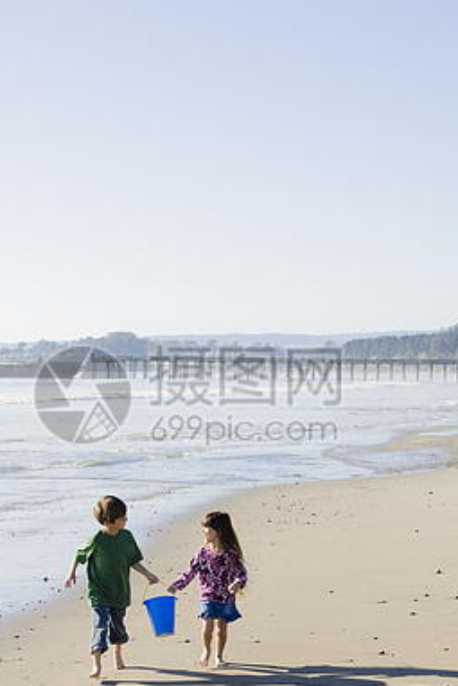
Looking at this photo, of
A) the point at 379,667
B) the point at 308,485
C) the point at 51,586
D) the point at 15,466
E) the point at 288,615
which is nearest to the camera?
the point at 379,667

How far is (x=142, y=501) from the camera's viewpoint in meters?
18.8

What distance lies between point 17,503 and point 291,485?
5.55 metres

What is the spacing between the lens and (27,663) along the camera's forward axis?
8.18m

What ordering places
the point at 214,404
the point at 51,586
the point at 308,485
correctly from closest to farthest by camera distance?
the point at 51,586 → the point at 308,485 → the point at 214,404

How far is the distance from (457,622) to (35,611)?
405 centimetres

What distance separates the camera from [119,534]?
780 cm

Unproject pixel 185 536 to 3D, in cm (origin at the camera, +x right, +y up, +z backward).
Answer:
(-61, -274, -1462)

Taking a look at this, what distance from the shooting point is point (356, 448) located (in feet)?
99.9

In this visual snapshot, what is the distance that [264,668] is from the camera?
7.68 meters

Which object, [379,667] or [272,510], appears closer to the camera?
[379,667]

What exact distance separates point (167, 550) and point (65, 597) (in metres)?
2.88

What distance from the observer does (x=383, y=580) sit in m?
10.8

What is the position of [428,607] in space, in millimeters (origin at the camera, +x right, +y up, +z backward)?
(1807, -2405, -9415)

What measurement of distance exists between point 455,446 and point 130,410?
29149mm

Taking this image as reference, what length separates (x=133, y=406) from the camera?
6124 cm

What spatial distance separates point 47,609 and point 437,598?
12.4 ft

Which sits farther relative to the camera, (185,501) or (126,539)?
(185,501)

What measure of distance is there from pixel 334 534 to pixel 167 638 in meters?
5.58

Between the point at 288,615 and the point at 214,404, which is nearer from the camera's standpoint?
the point at 288,615

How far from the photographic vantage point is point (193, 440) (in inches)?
1345

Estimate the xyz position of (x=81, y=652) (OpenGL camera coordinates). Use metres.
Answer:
(-1.22, -2.57, -8.50)

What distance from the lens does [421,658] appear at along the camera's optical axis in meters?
7.77
